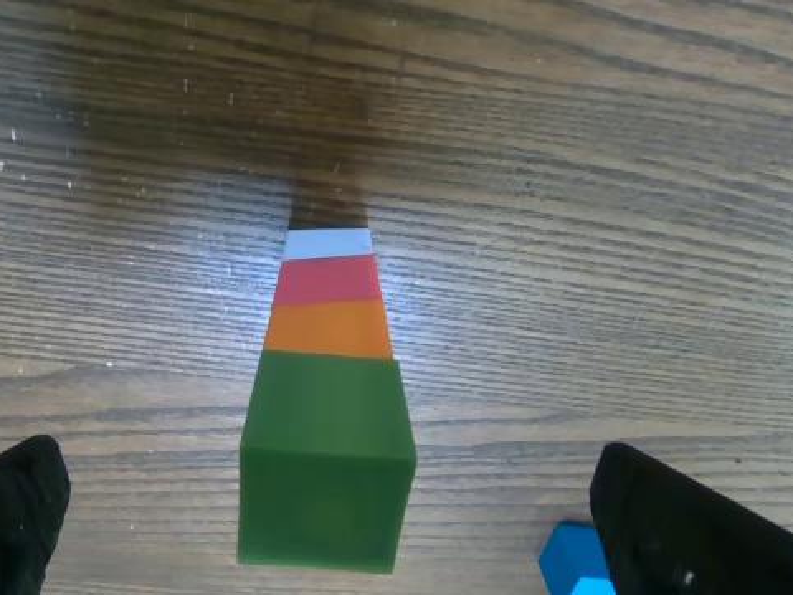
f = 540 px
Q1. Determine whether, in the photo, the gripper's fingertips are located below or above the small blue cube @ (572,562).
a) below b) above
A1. b

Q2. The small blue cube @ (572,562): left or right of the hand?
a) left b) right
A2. b

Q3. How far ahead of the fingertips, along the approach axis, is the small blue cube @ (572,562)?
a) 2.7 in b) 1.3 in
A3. a

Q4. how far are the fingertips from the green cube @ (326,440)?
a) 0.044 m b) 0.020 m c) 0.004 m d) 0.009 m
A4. b

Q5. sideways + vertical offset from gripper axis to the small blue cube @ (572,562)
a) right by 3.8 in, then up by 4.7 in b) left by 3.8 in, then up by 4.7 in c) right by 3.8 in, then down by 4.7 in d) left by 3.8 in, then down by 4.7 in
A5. c

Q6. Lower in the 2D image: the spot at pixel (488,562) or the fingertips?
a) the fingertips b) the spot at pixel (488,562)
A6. b

